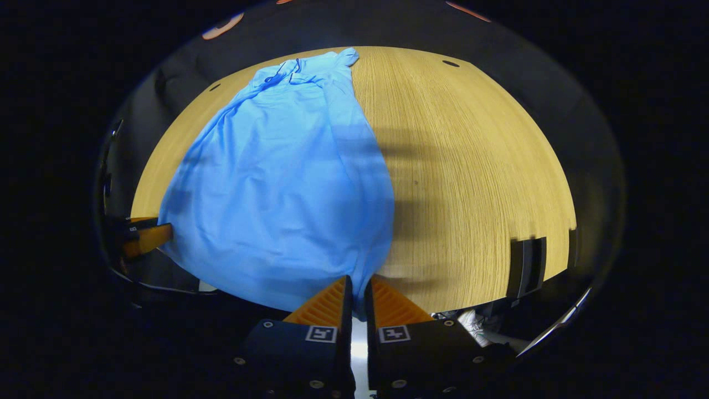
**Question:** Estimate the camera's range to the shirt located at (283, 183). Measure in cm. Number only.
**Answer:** 15.5

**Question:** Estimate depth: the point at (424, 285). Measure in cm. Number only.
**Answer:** 12.1

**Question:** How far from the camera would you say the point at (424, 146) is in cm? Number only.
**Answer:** 16.8

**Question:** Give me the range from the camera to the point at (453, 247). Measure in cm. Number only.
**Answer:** 13.0

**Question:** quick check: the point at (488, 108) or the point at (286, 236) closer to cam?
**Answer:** point at (286, 236)

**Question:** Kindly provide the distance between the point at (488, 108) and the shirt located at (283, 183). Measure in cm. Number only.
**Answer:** 34.1

